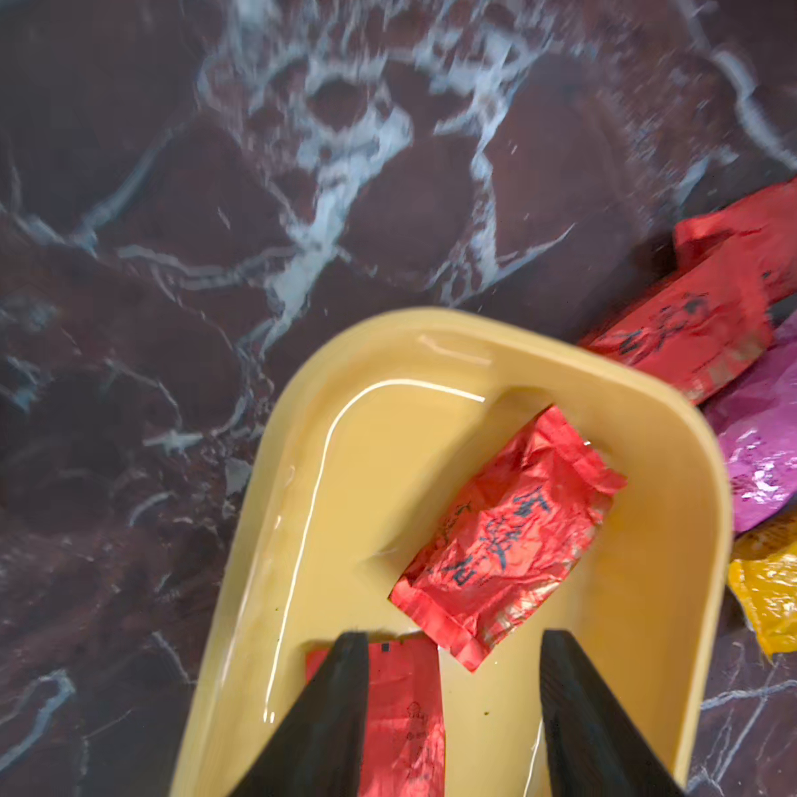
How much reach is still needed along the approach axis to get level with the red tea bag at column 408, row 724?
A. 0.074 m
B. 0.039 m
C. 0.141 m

B

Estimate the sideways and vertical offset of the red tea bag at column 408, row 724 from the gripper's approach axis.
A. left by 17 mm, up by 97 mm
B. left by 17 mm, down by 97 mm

B

